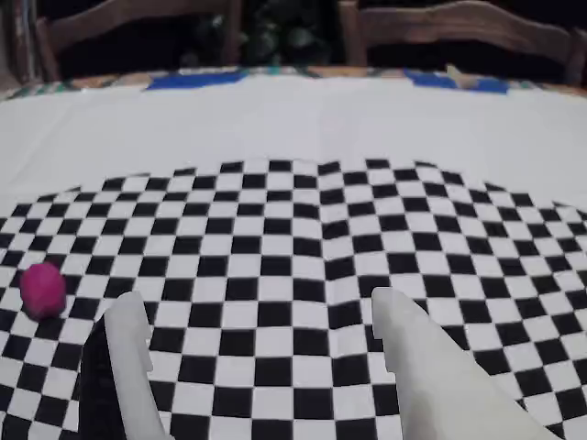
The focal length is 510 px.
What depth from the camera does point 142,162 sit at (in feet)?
1.352

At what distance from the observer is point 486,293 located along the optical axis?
0.300m

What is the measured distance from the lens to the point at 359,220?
0.354m

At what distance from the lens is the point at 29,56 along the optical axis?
40.10 inches

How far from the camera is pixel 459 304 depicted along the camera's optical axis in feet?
0.957

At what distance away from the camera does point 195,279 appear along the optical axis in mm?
300

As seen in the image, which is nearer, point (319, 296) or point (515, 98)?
point (319, 296)

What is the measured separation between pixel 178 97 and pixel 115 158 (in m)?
0.134

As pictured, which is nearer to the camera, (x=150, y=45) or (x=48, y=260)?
(x=48, y=260)

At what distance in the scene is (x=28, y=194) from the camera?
14.38 inches

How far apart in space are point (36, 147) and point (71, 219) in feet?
0.528

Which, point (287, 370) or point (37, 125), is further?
point (37, 125)

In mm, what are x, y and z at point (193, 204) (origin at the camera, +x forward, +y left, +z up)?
(363, 101, 9)

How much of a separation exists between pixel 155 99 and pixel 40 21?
1.062 ft

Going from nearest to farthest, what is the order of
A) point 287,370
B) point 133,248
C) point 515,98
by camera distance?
point 287,370
point 133,248
point 515,98

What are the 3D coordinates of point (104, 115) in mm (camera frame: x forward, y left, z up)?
(491, 247, 111)

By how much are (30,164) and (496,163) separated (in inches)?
17.49

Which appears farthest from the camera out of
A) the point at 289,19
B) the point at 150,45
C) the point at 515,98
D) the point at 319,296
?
the point at 289,19

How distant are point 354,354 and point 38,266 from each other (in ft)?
0.633

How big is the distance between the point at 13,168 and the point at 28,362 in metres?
0.257

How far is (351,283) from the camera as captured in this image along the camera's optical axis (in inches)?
11.91

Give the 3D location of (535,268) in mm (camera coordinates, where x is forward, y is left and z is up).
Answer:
(321, -142, -36)

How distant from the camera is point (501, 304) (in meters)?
0.292
